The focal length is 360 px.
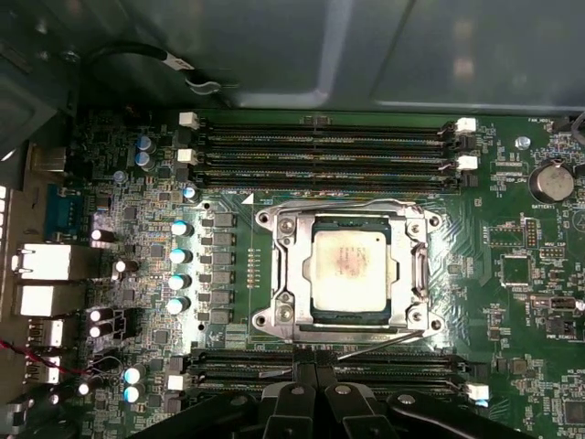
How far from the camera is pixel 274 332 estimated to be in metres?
0.192

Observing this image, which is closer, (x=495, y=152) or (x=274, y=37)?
(x=274, y=37)

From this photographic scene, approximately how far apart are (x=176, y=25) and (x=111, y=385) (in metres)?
0.180

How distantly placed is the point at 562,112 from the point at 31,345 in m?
0.309

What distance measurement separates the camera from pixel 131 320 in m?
0.191

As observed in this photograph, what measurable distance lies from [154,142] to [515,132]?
0.680ft

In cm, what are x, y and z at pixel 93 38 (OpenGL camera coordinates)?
(-8.2, 7.6, -14.7)

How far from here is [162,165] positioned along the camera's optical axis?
0.670 ft

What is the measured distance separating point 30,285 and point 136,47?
0.395ft

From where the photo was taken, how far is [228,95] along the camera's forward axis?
20.0 centimetres

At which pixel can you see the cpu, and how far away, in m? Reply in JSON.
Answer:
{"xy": [349, 263], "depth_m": 0.190}

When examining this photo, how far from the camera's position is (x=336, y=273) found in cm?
19.0

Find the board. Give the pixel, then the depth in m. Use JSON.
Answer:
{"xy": [539, 303], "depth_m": 0.195}

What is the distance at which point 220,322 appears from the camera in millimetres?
188

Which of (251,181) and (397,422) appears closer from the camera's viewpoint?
(397,422)

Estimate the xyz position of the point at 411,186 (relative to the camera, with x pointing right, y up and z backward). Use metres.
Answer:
(0.066, 0.021, -0.199)

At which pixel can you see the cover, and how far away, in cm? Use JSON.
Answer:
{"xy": [416, 265], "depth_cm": 19.2}

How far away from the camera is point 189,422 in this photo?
3.64 inches

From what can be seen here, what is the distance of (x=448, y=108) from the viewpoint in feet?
0.661

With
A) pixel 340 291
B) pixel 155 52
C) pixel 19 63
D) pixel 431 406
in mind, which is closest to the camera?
pixel 431 406
